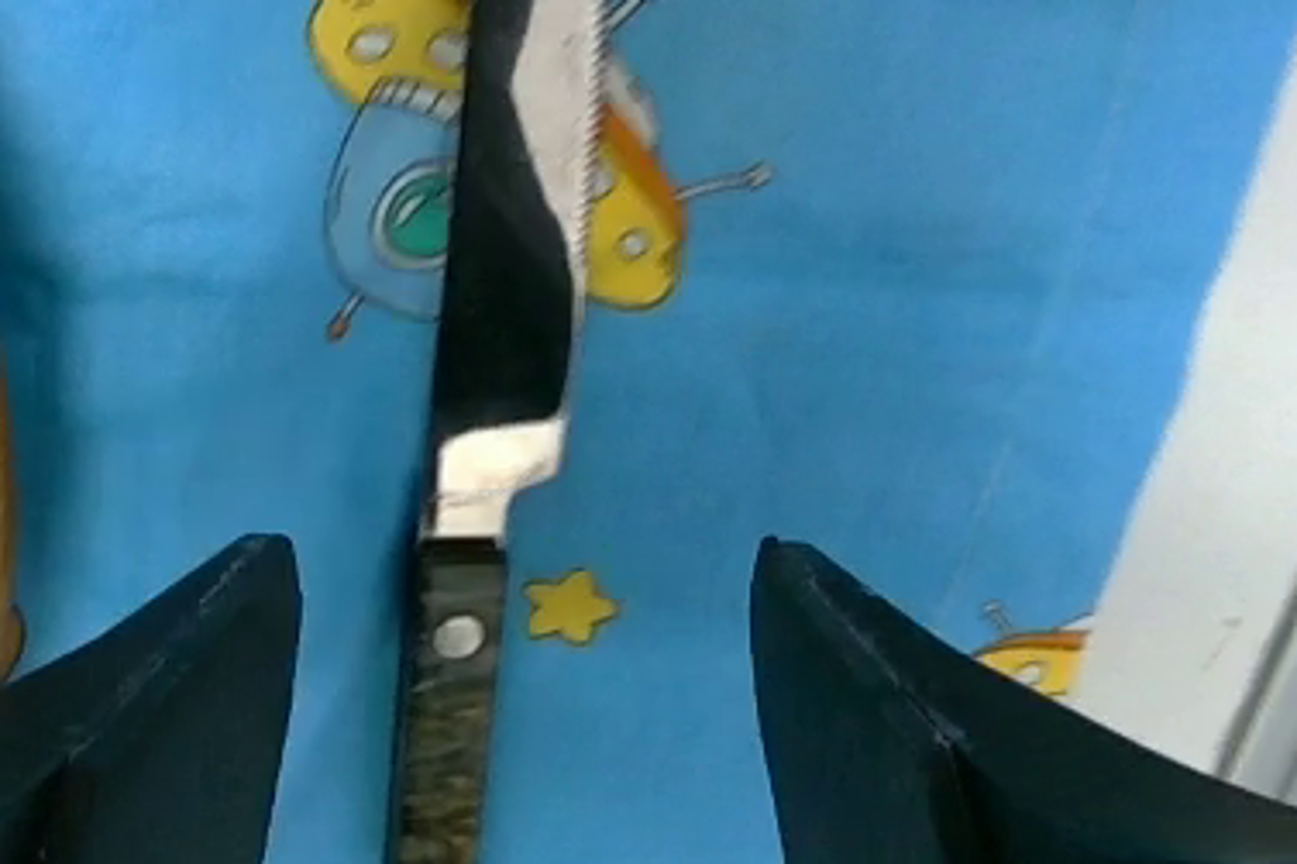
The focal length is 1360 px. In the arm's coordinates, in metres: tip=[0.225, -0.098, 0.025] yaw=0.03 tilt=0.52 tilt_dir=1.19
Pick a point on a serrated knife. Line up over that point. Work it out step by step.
Serrated knife: at (483, 376)
Spot straight below the gripper: (493, 504)
Offset right in the picture ≈ 0.000 m
Offset up in the picture ≈ 0.017 m
Picture right, in the arm's axes = (cos(yaw), sin(yaw)) = (cos(0.03), sin(0.03)) = (1.000, 0.030)
Picture up, in the arm's axes = (-sin(yaw), cos(yaw)) = (-0.030, 1.000)
Move = offset right × picture right + offset up × picture up = 0.000 × (1.000, 0.030) + 0.017 × (-0.030, 1.000) = (-0.001, 0.017) m
Goal = tip + move = (0.225, -0.098) + (-0.001, 0.017) = (0.224, -0.081) m
Distance to move = √((-0.001)² + 0.017²) = 0.017 m
Lined up to begin with (within 0.02 m)? 0.017 < 0.02, so yes
